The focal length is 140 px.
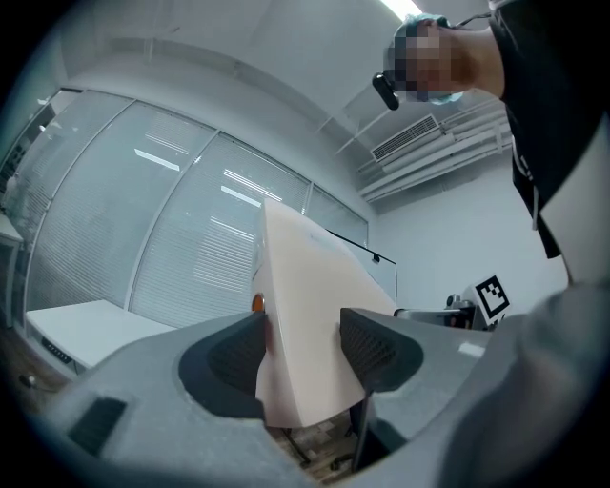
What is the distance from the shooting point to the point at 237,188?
1.074m

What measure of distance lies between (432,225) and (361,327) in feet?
7.038

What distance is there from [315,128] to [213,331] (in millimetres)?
2489

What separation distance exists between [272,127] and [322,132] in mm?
905

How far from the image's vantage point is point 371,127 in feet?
5.423

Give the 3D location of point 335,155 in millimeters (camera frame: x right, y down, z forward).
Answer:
(463, -1286, 1961)

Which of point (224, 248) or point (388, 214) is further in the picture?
point (388, 214)

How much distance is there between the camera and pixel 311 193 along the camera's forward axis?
1501 millimetres

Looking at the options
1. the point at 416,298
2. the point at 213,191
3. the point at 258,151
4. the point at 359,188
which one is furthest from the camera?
the point at 359,188

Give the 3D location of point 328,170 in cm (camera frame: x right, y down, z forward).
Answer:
(30.4, -93.7, 177.4)

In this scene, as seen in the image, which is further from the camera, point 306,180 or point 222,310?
point 306,180

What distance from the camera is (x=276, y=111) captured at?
1.475 metres

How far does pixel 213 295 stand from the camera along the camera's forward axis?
0.830 meters

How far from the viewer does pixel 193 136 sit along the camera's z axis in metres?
0.881

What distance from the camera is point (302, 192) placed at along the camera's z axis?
4.816ft

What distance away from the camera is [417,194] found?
1.767 m

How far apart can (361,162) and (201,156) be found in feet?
7.843
